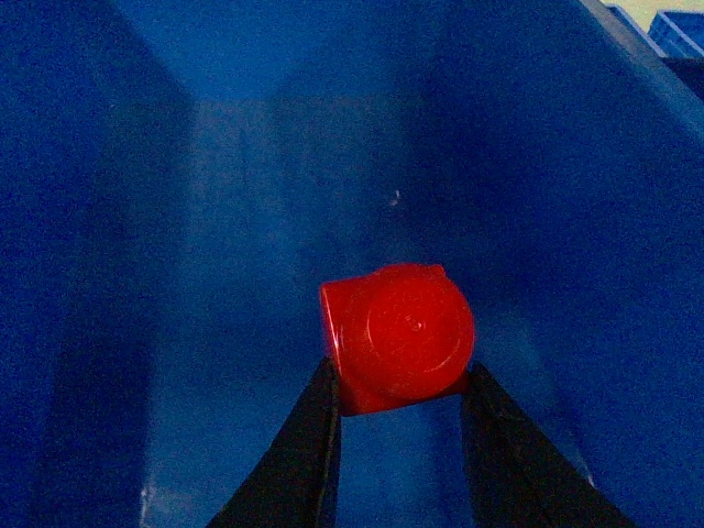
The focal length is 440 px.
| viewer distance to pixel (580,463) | 26.4 centimeters |
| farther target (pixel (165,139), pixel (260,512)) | pixel (165,139) |
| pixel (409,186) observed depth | 38.5 centimeters |
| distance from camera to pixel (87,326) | 28.7 centimeters |
